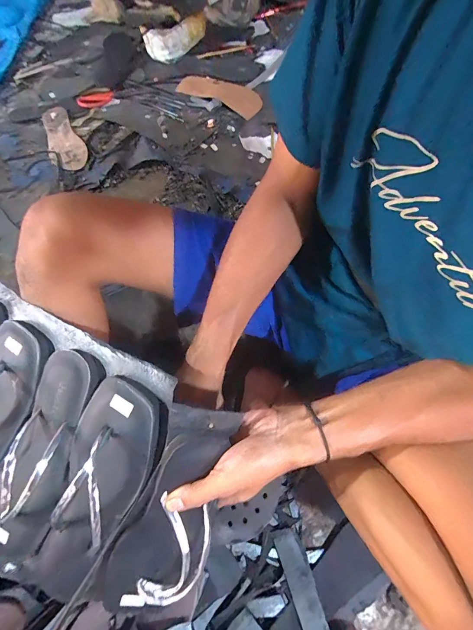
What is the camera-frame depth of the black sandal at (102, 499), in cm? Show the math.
Edge pixels: (146, 389), (45, 592)
True size across the view ≈ 22.0 cm
Size in the image = √((146 − 45)² + (592 − 389)²) = 227 px
Focal length ≈ 320 px
Depth = focal length × true size / size in the image = 320 × 22.0 / 227 = 31.0 cm
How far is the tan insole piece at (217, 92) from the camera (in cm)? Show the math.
Edge pixels: (184, 78), (261, 109)
True size across the view ≈ 24.4 cm
Size in the image = √((261 − 184)² + (109 − 78)²) = 83 px
Depth = focal length × true size / size in the image = 320 × 24.4 / 83 = 94.1 cm
